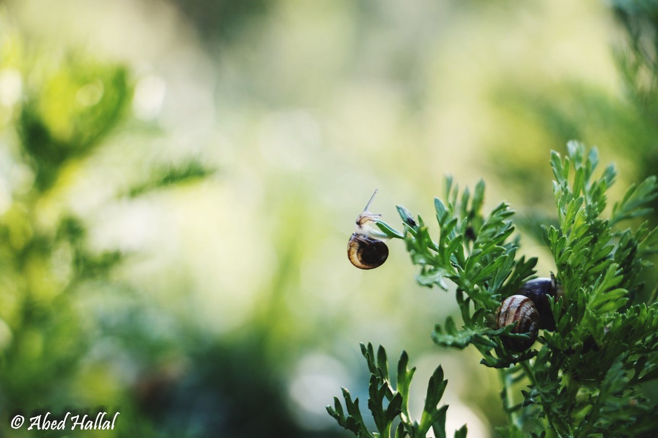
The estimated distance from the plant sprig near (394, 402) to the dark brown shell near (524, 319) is 4 cm.
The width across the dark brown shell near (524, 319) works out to 1 cm.
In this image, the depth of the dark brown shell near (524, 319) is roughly 16 cm.
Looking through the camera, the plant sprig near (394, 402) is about 17 cm away.
